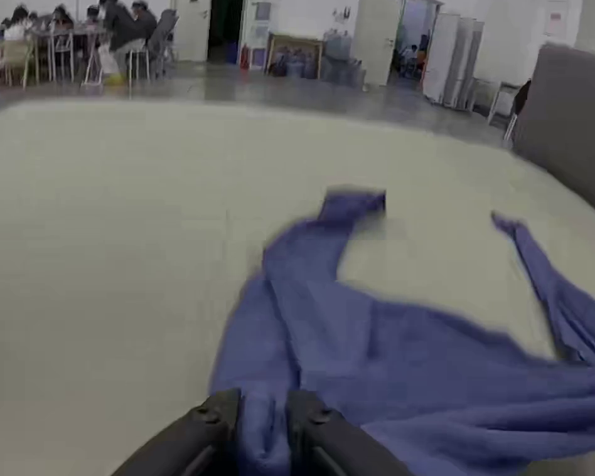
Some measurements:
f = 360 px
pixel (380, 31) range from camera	6.308 m
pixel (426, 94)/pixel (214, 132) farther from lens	Pixel (426, 94)
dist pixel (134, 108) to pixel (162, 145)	0.385 m
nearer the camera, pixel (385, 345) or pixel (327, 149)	Pixel (385, 345)
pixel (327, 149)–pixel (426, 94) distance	6.982 m
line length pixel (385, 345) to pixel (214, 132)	0.698 m
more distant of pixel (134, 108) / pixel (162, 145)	Pixel (134, 108)
